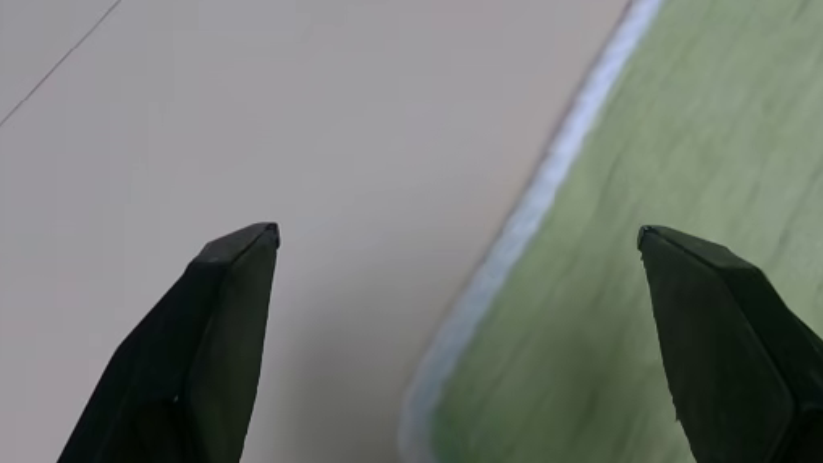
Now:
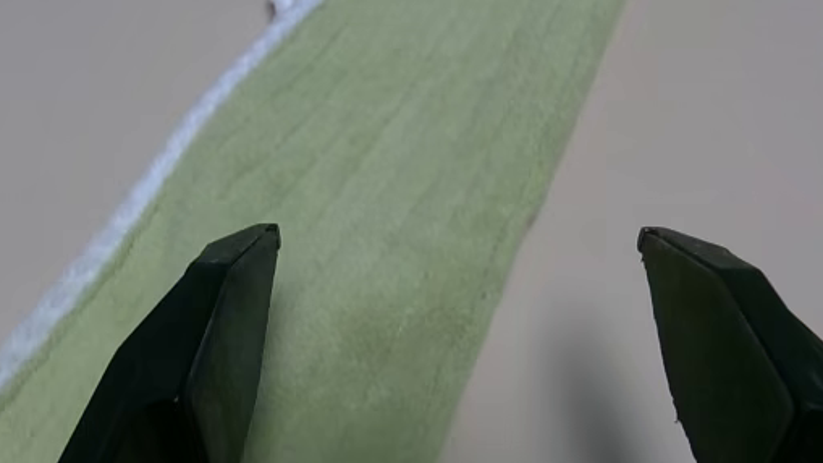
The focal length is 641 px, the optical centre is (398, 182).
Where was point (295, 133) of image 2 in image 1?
[705, 90]
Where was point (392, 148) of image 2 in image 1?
[818, 115]
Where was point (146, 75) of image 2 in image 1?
[522, 10]
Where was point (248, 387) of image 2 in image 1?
on the gripper
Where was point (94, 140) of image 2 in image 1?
[487, 78]
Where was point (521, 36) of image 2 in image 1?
out of view
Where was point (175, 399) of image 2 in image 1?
on the gripper
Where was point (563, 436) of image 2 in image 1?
out of view
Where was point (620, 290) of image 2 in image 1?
out of view
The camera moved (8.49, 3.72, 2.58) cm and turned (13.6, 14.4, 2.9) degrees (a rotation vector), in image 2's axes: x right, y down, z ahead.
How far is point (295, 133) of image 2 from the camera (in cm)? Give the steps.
Match in image 1: (705, 90)
Lens distortion: small
Corrected for the turn = (705, 90) rotated by (-13.6, -14.4, -2.9) degrees = (522, 235)
Parallax in x = 522 - 295 = 227 px
Pixels from centre = 522 - 398 = 124 px
Depth = (focal length × move right - pixels from centre × move ahead) / parallax = (641 × 8.49 - 124 × 2.58) / 227 = (5442.09 - 319.92) / 227 = 5122.17 / 227 = 22.6 cm
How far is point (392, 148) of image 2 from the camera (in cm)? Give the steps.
Match in image 1: (818, 115)
Lens distortion: small
Corrected for the turn = (818, 115) rotated by (-13.6, -14.4, -2.9) degrees = (617, 252)
Parallax in x = 617 - 392 = 225 px
Pixels from centre = 617 - 398 = 219 px
Depth = (focal length × move right - pixels from centre × move ahead) / parallax = (641 × 8.49 - 219 × 2.58) / 225 = (5442.09 - 565.02) / 225 = 4877.07 / 225 = 21.7 cm
